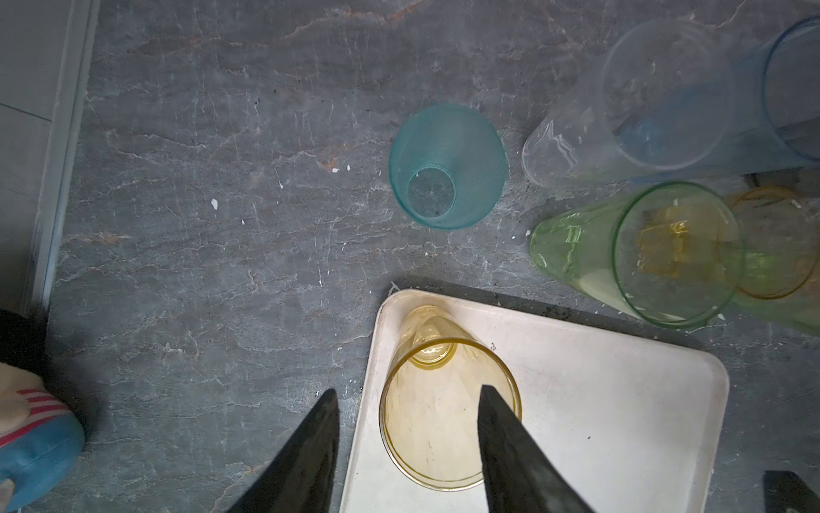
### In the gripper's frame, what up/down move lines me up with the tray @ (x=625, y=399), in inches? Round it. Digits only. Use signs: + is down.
8

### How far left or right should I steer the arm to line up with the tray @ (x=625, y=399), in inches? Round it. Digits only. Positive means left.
-9

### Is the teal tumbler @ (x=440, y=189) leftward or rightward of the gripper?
right

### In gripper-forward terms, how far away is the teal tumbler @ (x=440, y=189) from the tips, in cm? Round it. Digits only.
24

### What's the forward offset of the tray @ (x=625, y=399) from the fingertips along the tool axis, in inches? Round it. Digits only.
6

